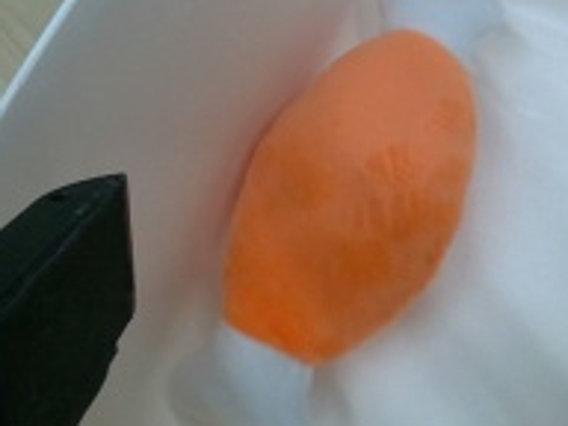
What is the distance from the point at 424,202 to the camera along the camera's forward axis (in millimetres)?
210

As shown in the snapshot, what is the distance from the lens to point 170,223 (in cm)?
22.3

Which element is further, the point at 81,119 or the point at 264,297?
the point at 264,297

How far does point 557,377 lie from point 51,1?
28.0 cm

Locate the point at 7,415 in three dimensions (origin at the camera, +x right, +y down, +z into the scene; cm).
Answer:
(-2.7, 2.0, 6.8)

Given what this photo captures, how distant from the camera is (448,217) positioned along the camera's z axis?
0.216 m

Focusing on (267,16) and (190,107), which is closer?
(190,107)

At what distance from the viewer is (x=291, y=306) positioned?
200 mm

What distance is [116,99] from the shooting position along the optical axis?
0.159 metres

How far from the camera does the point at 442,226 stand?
214 mm

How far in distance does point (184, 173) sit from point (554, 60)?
6.65 inches

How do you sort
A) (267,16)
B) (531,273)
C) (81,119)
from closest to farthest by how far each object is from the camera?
(81,119) < (267,16) < (531,273)

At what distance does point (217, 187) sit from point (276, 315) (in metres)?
0.061

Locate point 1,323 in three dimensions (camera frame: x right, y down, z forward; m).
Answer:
(-0.027, 0.011, 0.065)

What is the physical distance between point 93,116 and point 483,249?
0.536 ft

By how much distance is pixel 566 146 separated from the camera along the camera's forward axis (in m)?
0.259

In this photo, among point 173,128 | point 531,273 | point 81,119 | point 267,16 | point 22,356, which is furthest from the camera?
point 531,273

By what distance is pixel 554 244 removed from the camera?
249 millimetres

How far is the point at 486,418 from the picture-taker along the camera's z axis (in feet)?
0.773

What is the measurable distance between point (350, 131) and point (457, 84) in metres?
0.049

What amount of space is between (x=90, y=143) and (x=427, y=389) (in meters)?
0.154

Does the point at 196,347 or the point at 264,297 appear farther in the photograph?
the point at 196,347

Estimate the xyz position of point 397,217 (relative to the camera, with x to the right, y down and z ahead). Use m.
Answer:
(0.037, 0.001, 0.205)
